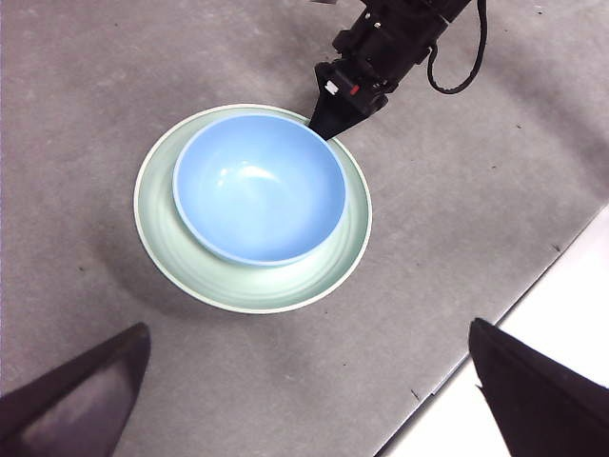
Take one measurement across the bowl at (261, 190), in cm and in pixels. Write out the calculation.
True size ≈ 14.1 cm
Edges: (173, 190), (345, 190)
Size in pixels = 345 - 173 = 172 px
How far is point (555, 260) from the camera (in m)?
0.432
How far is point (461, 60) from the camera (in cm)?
55.7
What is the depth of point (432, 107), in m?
0.504
